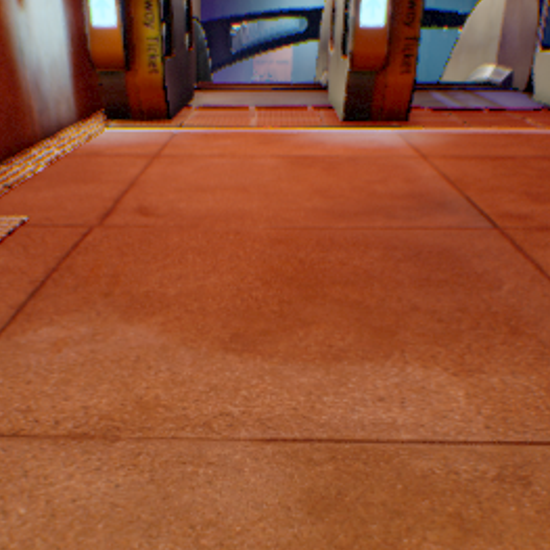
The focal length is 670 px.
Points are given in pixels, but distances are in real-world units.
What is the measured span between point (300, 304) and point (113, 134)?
335cm

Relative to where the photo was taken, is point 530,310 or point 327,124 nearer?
point 530,310

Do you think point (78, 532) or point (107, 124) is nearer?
point (78, 532)

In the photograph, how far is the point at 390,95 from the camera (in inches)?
205

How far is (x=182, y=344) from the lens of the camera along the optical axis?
5.33 ft

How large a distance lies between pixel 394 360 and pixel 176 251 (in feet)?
3.37

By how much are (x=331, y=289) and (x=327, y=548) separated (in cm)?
112

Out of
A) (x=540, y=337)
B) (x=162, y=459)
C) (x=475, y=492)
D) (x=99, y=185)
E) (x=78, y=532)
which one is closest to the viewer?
(x=78, y=532)

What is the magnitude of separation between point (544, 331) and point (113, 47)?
13.1 feet

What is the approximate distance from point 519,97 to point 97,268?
6.04m

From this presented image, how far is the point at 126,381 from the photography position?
1.43 m

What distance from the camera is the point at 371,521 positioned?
100cm

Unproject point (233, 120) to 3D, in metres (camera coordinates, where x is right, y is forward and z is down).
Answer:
(-0.34, 5.54, -1.13)

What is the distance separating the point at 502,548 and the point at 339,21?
17.8ft

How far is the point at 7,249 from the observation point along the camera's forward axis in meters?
2.34

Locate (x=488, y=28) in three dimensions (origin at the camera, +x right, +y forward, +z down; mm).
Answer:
(2548, 8959, -2833)

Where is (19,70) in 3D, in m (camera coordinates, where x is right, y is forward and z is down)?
(-1.47, 4.10, -1.12)

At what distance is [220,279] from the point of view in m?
2.07

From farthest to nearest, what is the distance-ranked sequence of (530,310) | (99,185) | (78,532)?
1. (99,185)
2. (530,310)
3. (78,532)

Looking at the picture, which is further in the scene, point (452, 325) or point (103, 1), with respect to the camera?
point (103, 1)

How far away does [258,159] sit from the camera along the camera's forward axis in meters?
3.98

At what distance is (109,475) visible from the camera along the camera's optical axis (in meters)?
1.10

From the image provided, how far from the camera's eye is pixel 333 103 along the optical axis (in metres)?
6.22
